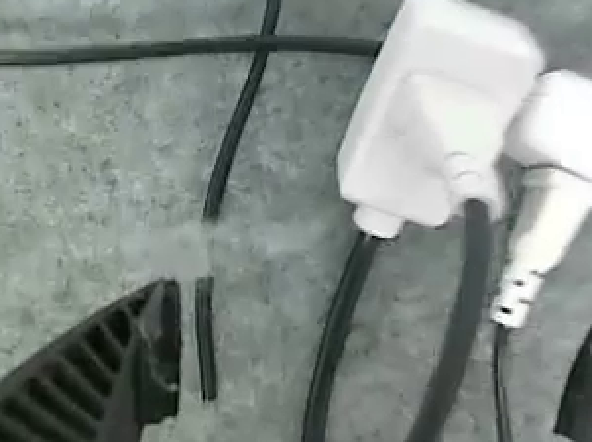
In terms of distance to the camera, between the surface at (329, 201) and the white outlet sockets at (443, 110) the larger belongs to the surface at (329, 201).
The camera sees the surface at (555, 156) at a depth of 19 cm.
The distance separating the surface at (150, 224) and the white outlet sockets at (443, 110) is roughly 8 cm.
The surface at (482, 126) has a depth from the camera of 17 cm.
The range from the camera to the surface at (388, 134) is 18 cm.
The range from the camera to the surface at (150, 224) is 21 cm.
